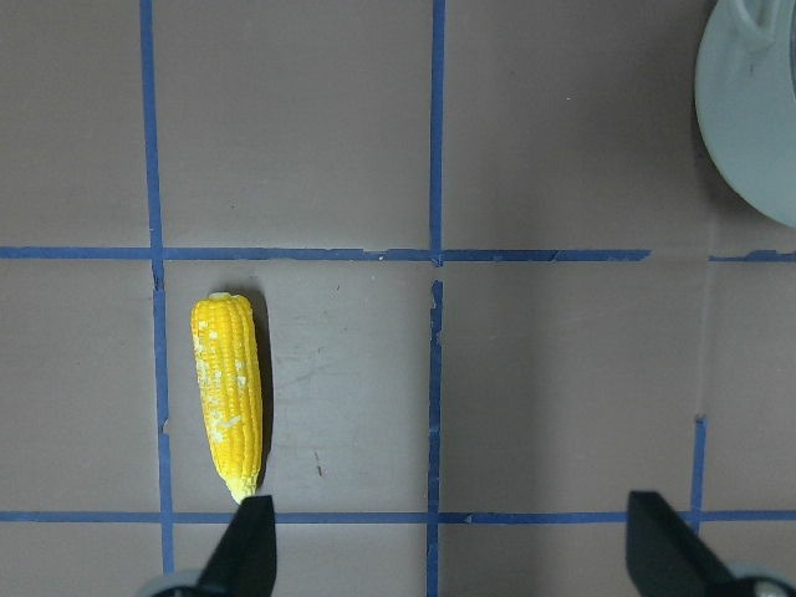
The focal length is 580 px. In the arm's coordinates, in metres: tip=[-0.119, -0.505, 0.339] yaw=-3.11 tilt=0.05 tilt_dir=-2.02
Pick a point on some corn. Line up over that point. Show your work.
Corn: at (222, 323)
Going straight down, the gripper lands at: (410, 339)
Error right in the image: about -0.150 m
Error up in the image: about 0.021 m
Image right, in the arm's axes = (cos(yaw), sin(yaw)) = (cos(-3.11), sin(-3.11)) = (-1.000, -0.032)
Image up, in the arm's axes = (-sin(yaw), cos(yaw)) = (0.032, -1.000)
Move = error right * image right + error up * image up = -0.150 * (-1.000, -0.032) + 0.021 * (0.032, -1.000) = (0.151, -0.016) m
Goal = tip + move = (-0.119, -0.505) + (0.151, -0.016) = (0.032, -0.521) m
Distance to move = sqrt(0.151^2 + (-0.016)^2) = 0.152 m
Lined up already (within 0.02 m)? 0.152 >= 0.02, so no
